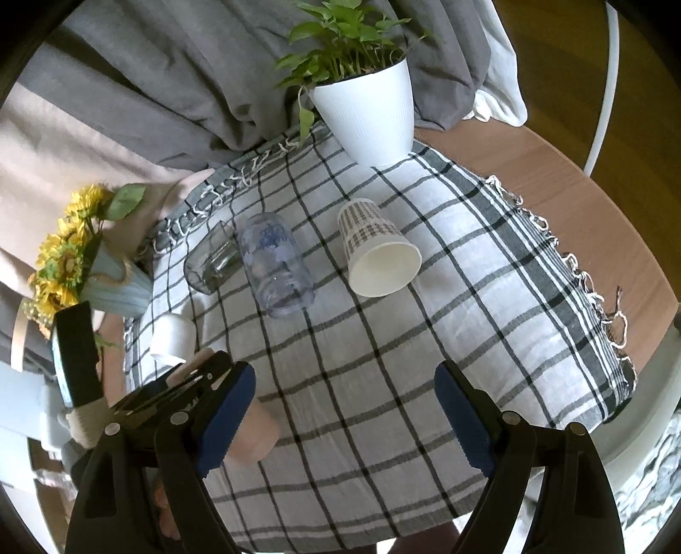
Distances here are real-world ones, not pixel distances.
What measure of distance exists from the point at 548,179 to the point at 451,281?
0.769 ft

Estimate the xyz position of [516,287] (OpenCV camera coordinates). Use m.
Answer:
(0.178, -0.006, 0.228)

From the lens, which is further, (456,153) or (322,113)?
(456,153)

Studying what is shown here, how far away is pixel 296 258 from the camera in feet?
0.904

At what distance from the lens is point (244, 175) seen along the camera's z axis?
17.51 inches

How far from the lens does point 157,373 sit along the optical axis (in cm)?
34.8

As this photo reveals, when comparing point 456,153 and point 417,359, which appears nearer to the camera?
point 417,359

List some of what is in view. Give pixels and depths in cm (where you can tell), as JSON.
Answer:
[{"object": "plaid paper cup", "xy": [376, 252], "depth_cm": 22.6}, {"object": "clear bluish glass", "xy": [276, 265]}, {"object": "checked cloth", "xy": [384, 341], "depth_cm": 25.7}, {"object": "white cup", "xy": [173, 336], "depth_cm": 29.5}, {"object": "smoky grey glass", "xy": [213, 258]}, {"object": "white potted plant", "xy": [369, 113], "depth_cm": 26.8}]

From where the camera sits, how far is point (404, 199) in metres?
0.319

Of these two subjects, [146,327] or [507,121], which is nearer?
[507,121]

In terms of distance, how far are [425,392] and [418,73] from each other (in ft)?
1.512

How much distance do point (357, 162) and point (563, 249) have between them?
321mm

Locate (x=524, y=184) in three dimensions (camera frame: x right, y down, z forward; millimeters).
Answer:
(247, -147, 274)

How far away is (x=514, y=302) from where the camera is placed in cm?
22.4

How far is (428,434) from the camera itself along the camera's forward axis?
0.206m

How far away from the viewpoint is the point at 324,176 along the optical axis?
0.390 m

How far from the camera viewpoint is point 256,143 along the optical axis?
0.438m

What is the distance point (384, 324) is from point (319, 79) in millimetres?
292
